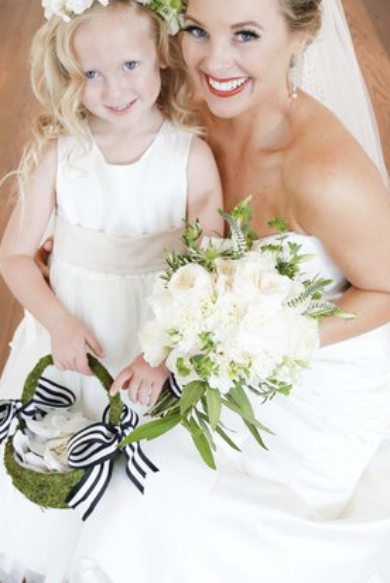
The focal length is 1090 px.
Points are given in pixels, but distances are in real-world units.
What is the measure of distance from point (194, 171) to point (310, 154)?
0.25 m

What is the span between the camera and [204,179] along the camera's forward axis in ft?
6.95

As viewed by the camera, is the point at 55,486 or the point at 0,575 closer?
the point at 55,486

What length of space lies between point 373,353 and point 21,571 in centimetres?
87

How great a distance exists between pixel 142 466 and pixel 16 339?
0.58m

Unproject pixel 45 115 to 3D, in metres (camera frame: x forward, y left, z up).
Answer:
(2.11, 0.29, 0.34)

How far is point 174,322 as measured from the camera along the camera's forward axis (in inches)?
66.6

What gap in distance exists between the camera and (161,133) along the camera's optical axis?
6.93 ft

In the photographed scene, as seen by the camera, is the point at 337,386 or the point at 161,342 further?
the point at 337,386

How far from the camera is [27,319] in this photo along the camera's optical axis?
235cm

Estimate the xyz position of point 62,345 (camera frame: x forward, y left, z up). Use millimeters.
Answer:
(2058, 249, -101)

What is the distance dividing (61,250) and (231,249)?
0.52 m

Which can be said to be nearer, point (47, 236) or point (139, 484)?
point (139, 484)

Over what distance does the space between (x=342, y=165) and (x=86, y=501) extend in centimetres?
75

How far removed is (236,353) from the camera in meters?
1.66

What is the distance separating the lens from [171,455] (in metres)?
2.02

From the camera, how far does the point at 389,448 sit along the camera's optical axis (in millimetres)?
2239

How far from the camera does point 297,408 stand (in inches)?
82.8

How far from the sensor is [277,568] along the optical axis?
2013 millimetres

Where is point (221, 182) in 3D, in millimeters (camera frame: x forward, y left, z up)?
(2212, -53, 221)

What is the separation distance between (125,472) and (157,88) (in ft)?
2.34
